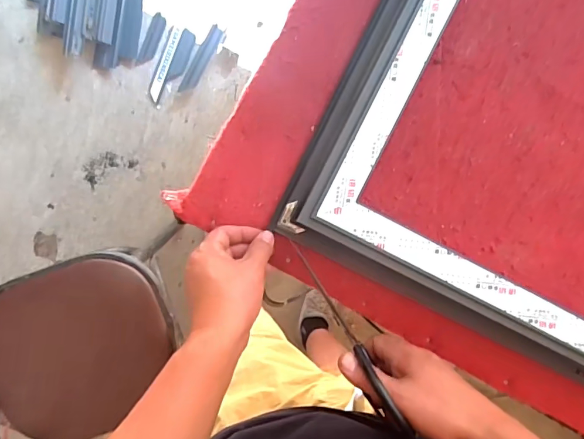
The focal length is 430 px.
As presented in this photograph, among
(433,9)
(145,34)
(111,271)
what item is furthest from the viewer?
(145,34)

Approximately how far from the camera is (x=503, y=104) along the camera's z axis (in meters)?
0.53

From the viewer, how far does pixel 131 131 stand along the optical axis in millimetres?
1341

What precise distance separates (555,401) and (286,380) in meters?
0.35

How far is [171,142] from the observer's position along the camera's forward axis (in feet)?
4.42

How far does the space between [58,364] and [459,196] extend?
0.87 m

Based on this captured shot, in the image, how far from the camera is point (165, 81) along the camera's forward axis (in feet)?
4.35

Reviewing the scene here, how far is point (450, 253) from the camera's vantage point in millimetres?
474

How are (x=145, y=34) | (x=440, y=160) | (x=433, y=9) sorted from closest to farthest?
1. (x=433, y=9)
2. (x=440, y=160)
3. (x=145, y=34)

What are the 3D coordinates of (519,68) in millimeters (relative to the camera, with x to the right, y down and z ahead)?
(281, -187, 535)

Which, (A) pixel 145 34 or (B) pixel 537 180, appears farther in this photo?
(A) pixel 145 34

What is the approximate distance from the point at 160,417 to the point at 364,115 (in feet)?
1.14

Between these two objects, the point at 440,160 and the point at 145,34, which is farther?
the point at 145,34

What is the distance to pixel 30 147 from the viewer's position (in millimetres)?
1336

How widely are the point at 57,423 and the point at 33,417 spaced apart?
0.170 ft

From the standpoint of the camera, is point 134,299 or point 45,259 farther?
point 45,259

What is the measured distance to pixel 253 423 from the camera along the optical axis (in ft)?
1.71

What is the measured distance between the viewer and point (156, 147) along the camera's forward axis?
1.35 metres

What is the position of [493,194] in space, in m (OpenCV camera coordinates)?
(0.252, -0.031, 0.540)

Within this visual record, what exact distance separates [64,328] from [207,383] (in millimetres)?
679

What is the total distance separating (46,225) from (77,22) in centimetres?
60.7

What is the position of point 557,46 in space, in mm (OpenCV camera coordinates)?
(329, -214, 536)

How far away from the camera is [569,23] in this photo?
21.24 inches
